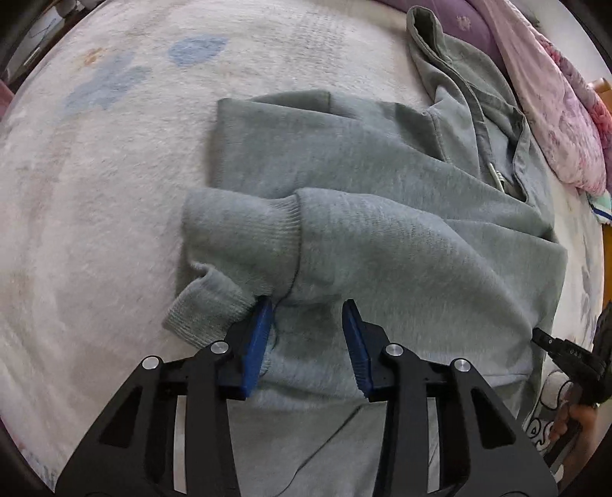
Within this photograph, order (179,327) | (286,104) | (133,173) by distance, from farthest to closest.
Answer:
(286,104)
(133,173)
(179,327)

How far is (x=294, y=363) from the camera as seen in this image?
0.378ft

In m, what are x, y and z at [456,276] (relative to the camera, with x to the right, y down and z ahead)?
(0.088, 0.018, 0.116)

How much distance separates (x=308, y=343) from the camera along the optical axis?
0.120m

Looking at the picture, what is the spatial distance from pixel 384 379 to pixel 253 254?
0.233ft

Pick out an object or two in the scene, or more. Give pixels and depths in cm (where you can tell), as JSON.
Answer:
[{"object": "grey fleece hoodie", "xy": [383, 229], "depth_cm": 10.5}, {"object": "blanket", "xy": [95, 210]}]

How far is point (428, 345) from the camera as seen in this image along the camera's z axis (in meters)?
0.129

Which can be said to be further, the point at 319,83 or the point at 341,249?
the point at 319,83

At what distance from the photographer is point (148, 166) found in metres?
0.119

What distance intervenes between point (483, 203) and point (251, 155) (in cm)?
18.5

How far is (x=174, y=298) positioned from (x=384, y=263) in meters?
0.113

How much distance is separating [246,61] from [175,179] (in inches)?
4.58

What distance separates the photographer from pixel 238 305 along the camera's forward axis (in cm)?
9.8

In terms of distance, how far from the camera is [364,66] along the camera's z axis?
0.548ft

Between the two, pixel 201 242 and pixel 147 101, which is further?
pixel 147 101

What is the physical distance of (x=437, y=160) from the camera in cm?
14.9

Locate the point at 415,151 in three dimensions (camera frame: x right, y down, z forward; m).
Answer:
(0.079, -0.068, 0.147)

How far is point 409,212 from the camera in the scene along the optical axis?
114 mm
